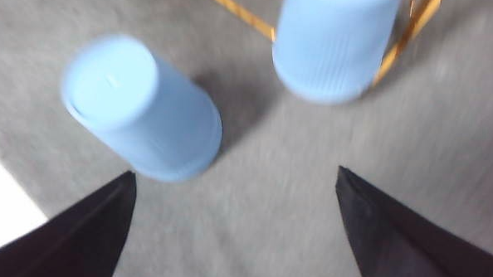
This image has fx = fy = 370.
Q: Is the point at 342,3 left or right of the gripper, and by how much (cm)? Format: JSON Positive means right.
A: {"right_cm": 5.3}
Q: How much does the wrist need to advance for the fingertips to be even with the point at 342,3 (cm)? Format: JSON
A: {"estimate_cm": 9.0}
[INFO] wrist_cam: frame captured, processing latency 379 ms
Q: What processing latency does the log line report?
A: 379 ms
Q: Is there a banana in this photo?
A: No, there is no banana in view.
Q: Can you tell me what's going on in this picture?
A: Two light blue, cup-like objects sit on a grey surface, one of them near a thin orange-brown rod or frame, with a dark gripper's two fingers at the bottom of the view.
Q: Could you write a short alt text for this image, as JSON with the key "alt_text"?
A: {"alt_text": "Blurry close-up of two light blue cup-like objects on a grey surface, with dark gripper fingers in the lower corners"}
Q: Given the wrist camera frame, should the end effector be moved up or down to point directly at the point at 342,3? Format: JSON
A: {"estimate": "up"}
